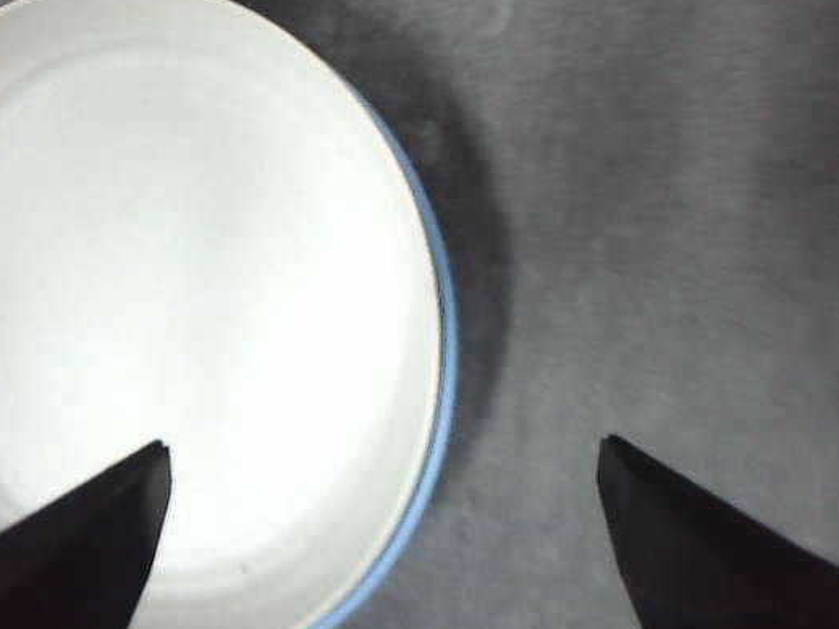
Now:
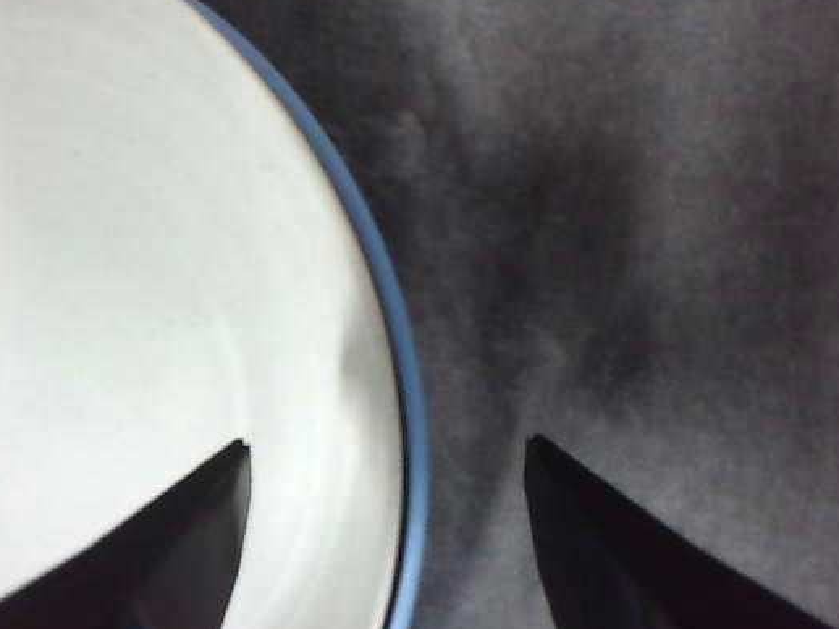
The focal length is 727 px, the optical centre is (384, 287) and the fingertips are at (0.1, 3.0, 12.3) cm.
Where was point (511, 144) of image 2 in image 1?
[498, 139]
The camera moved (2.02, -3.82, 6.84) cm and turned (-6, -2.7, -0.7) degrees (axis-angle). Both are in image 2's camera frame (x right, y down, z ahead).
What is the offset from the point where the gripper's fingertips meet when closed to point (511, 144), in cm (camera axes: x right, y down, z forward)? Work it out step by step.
Match in image 1: (498, 139)
Lens distortion: small
With the camera's turn undone = (498, 139) rotated by (6, 2.7, 0.7) degrees = (539, 58)
Shift in y = 58 - 144 = -86 px
Pixels from centre = 58 - 287 = -229 px
Depth = (focal length * move down - pixels from centre * move ahead) / shift = (727 * (-3.82) - (-229) * 6.84) / (-86) = (-2777.14 - (-1566.36)) / (-86) = -1210.78 / (-86) = 14.1 cm
Right of the camera = (x - centre x) * depth / focal length = (511 - 384) * 14.1 / 727 = 2.5 cm
Down from the camera = (y - centre y) * depth / focal length = (144 - 287) * 14.1 / 727 = -2.8 cm
From the fingertips = (right, down, depth) - fingertips = (2.5, -2.8, 14.1) - (0.1, 3.0, 12.3) = (2.4, -5.8, 1.8) cm
Would the fingertips close on that exact spot? no
